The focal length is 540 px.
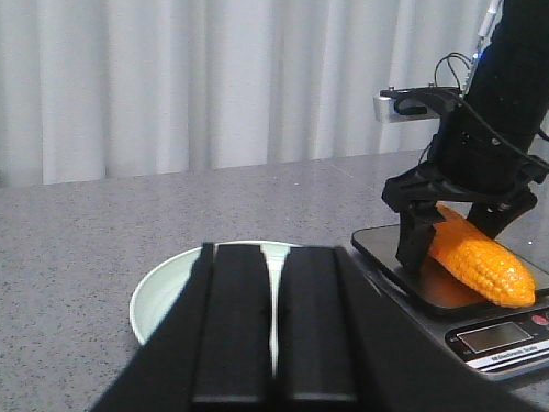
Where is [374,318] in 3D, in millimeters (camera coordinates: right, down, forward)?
(16, 17, 86)

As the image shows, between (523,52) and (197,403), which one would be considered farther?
(523,52)

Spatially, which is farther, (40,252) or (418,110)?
(40,252)

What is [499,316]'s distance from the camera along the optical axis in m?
0.433

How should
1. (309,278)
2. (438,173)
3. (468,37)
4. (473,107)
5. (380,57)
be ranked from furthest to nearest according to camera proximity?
(468,37)
(380,57)
(438,173)
(473,107)
(309,278)

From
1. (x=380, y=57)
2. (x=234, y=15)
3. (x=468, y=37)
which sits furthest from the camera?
(x=468, y=37)

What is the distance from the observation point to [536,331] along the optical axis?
1.367ft

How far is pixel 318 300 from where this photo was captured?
9.9 cm

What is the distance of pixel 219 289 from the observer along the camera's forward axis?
9.9 centimetres

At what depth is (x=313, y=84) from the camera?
0.828 metres

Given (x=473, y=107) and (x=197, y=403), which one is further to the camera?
(x=473, y=107)

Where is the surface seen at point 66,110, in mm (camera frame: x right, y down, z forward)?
(-271, -124, 697)

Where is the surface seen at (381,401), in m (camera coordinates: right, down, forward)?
(0.013, 0.024, 0.069)

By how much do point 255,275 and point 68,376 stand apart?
1.081 ft

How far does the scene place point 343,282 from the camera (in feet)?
0.331

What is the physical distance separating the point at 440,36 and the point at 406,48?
72 millimetres

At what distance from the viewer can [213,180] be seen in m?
0.763

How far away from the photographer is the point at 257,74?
2.505 feet

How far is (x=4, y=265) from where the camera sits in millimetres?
521

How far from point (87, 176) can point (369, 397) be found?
0.723 m

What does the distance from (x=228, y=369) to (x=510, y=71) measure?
1.151ft

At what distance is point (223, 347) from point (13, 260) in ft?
1.663

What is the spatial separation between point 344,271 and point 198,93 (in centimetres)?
70.2
